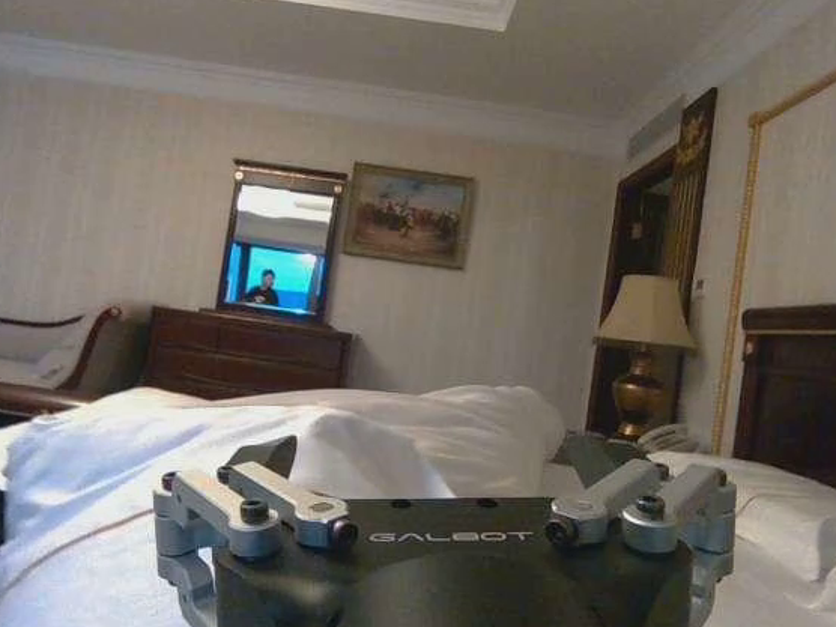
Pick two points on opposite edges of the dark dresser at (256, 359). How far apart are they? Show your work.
Real span ~ 111.5 cm
Edge pixels: (149, 348), (347, 370)
Span in pixels = sqrt((347 - 149)**2 + (370 - 348)**2) = 199 px
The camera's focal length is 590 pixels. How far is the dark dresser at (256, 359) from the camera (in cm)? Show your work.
Distance from the camera = focal length * real span / span in pixels = 590 * 111.5 / 199 = 330.6 cm
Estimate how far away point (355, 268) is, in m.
3.810
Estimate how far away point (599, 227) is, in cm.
382.4
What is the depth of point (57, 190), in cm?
380.8
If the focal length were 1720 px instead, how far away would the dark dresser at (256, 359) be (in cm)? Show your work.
Distance from the camera = focal length * real span / span in pixels = 1720 * 111.5 / 199 = 963.7 cm
